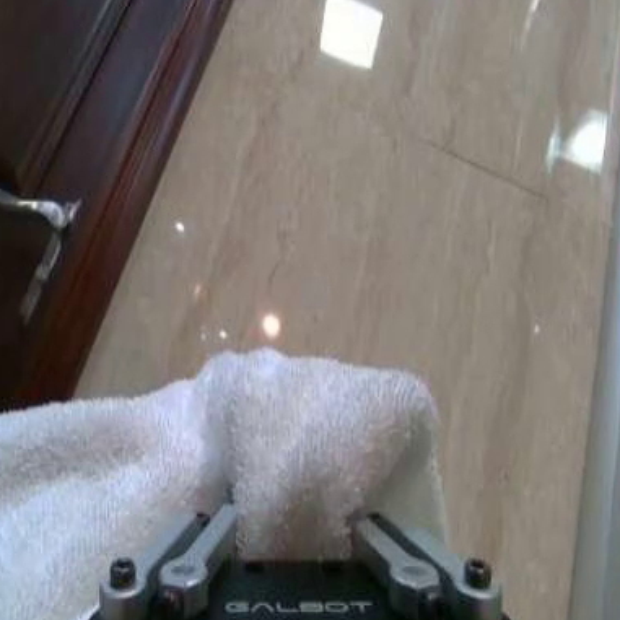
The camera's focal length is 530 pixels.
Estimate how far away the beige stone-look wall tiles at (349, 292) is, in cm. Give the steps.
Real size ≈ 54.2 cm
Edges: (125, 267), (601, 321)
Size in pixels = √((601 − 125)² + (321 − 267)²) = 479 px
Distance from the camera = focal length × real size ÷ size in pixels = 530 × 54.2 ÷ 479 = 60.0 cm
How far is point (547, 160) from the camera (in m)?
0.656
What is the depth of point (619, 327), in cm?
57.2
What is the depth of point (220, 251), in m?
0.597
